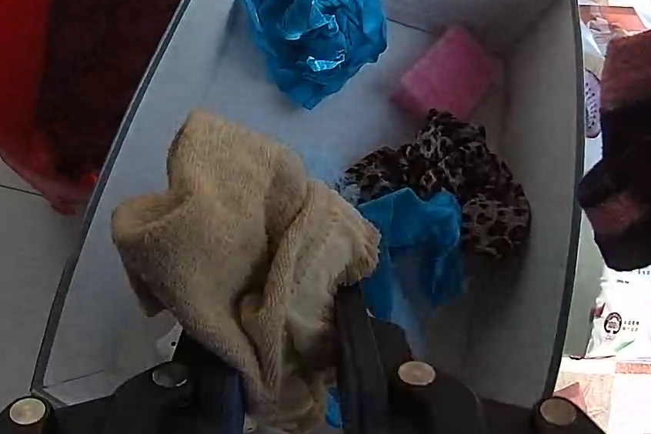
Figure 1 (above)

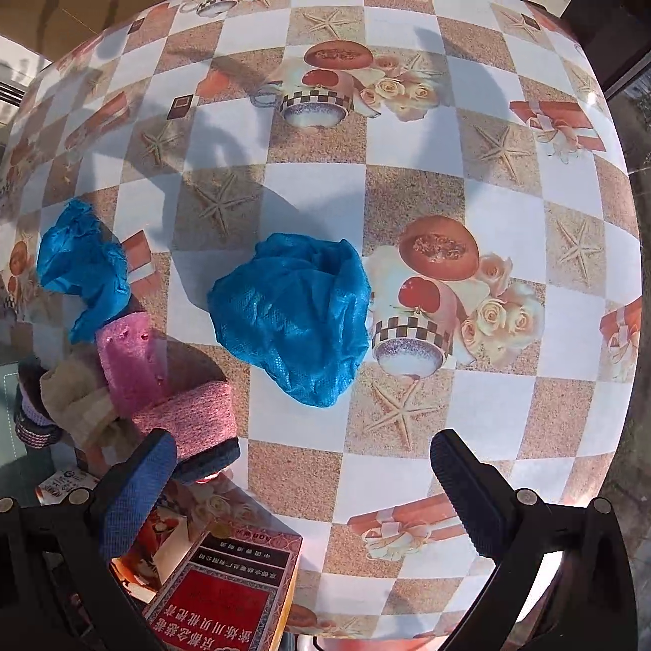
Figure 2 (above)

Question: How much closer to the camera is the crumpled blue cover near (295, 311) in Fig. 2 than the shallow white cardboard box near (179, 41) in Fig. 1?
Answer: 7.1cm

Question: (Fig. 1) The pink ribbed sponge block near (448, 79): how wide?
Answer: ~5.0cm

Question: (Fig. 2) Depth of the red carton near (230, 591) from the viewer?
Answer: ~14.4cm

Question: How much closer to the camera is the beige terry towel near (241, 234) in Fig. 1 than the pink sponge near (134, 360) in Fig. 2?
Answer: 10.2cm

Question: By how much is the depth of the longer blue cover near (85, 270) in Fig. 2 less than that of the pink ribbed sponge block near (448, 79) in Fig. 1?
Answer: 10.2cm

